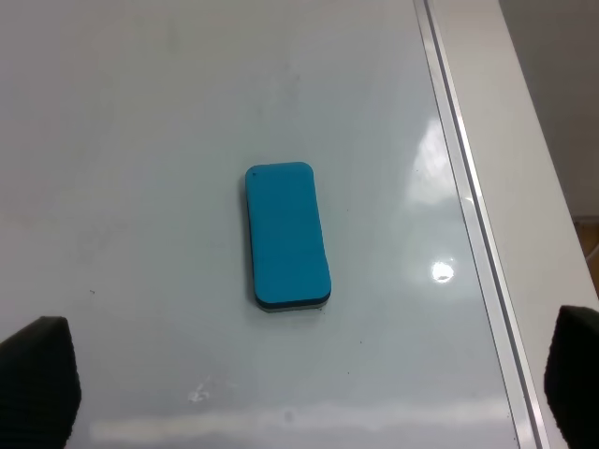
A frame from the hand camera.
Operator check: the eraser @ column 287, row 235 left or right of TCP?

left

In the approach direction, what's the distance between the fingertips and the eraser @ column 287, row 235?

29.5 centimeters

